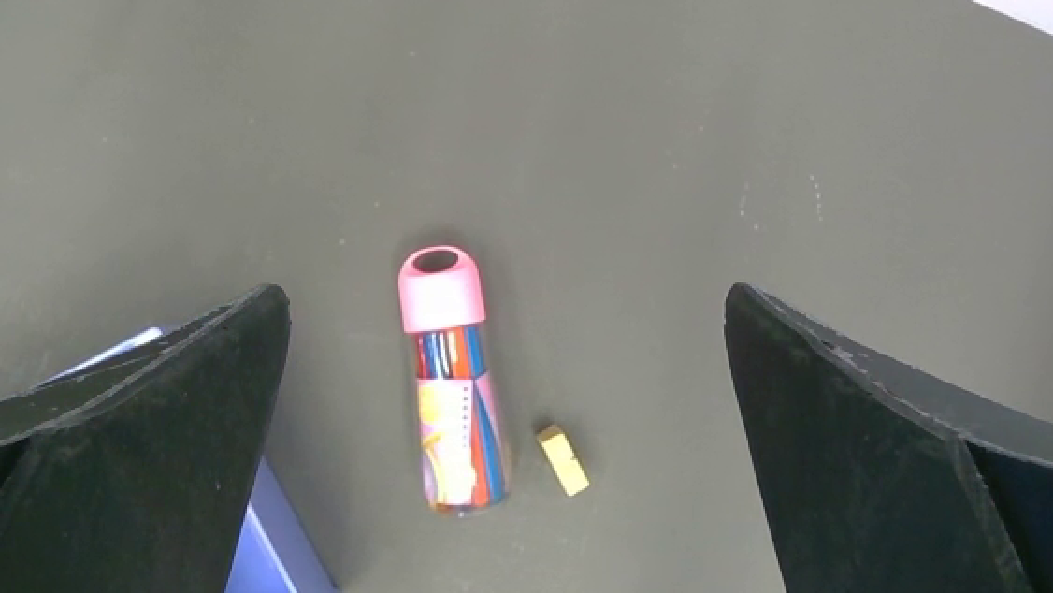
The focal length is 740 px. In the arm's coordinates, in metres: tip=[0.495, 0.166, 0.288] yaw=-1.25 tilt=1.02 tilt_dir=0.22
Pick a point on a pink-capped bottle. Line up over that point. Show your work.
Pink-capped bottle: pixel (442, 305)
Spot straight below the gripper: (434, 301)
Gap right in the picture ≈ 0.003 m
Gap up in the picture ≈ -0.002 m
Picture right, in the arm's axes = (cos(yaw), sin(yaw)) = (cos(-1.25), sin(-1.25)) = (0.315, -0.949)
Picture up, in the arm's axes = (-sin(yaw), cos(yaw)) = (0.949, 0.315)
Move = gap right · picture right + gap up · picture up = 0.003 · (0.315, -0.949) + (-0.002) · (0.949, 0.315) = (-0.001, -0.003) m
New position = tip + move = (0.495, 0.166) + (-0.001, -0.003) = (0.494, 0.163) m
Length of the move = √((-0.001)² + (-0.003)²) = 0.003 m
Lined up to begin with (within 0.02 m)? 0.003 < 0.02, so yes
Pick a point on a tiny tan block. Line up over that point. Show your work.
Tiny tan block: pixel (554, 444)
Spot straight below the gripper: (434, 301)
Gap right in the picture ≈ 0.067 m
Gap up in the picture ≈ -0.075 m
Picture right, in the arm's axes = (cos(yaw), sin(yaw)) = (cos(-1.25), sin(-1.25)) = (0.315, -0.949)
Picture up, in the arm's axes = (-sin(yaw), cos(yaw)) = (0.949, 0.315)
Move = gap right · picture right + gap up · picture up = 0.067 · (0.315, -0.949) + (-0.075) · (0.949, 0.315) = (-0.050, -0.087) m
New position = tip + move = (0.495, 0.166) + (-0.050, -0.087) = (0.445, 0.079) m
Length of the move = √((-0.050)² + (-0.087)²) = 0.100 m
Lined up to begin with (within 0.02 m)? 0.100 ≥ 0.02, so no
